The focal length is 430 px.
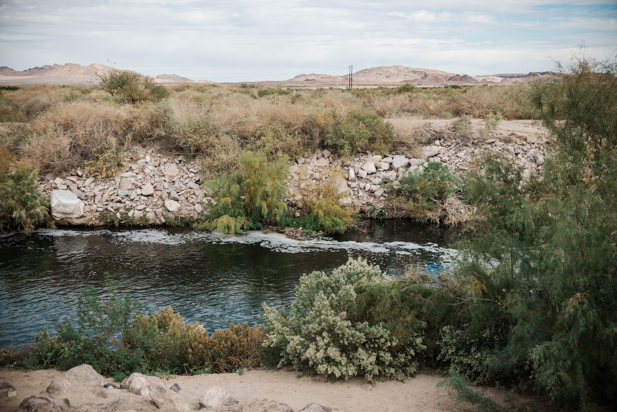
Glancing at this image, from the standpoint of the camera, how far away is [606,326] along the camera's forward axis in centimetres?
453

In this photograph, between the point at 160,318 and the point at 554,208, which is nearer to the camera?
the point at 554,208

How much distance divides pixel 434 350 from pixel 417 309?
683 mm

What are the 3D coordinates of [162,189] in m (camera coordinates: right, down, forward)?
(-6.06, -0.69, 17.59)

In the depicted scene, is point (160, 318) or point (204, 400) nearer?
point (204, 400)

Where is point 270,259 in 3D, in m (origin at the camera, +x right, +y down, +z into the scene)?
(-1.13, 1.61, 12.78)

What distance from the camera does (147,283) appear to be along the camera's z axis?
10820mm

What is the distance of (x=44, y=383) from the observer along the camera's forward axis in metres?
5.67

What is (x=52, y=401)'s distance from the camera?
446cm

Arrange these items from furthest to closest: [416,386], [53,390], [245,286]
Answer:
[245,286]
[416,386]
[53,390]

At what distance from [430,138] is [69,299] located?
16.6 m

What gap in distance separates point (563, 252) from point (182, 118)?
17.9m

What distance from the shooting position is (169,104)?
2064 cm

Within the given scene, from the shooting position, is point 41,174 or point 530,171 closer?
point 530,171

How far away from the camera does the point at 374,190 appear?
17922 millimetres

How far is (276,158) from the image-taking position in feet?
61.3

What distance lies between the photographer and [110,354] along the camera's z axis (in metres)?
6.46

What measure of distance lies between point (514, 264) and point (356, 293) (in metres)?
2.41

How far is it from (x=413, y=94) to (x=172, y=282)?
30401mm

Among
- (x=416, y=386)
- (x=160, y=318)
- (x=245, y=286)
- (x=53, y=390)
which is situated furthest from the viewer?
(x=245, y=286)

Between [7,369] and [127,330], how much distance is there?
165 centimetres

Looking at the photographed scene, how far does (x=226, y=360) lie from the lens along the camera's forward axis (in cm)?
716

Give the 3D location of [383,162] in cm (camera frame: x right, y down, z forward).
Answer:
(339, -194, 1911)
